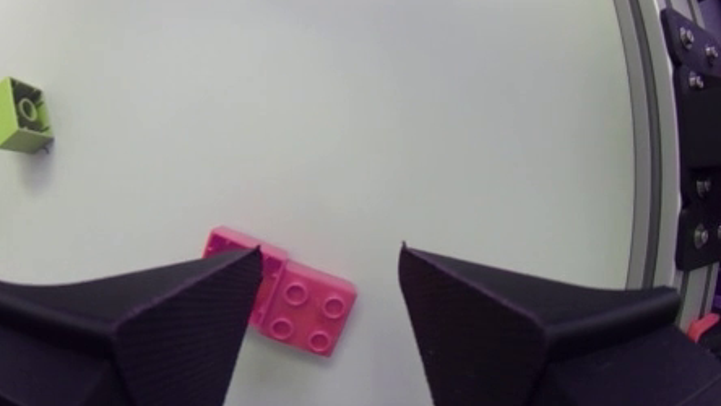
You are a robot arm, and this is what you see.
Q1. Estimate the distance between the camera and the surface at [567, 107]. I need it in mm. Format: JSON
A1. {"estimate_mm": 179}

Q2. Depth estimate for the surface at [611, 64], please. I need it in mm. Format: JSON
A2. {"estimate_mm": 185}

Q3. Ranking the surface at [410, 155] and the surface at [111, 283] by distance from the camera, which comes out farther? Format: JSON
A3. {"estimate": "surface at [410, 155]"}

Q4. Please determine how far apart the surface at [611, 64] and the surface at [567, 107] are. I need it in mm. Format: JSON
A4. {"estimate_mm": 57}

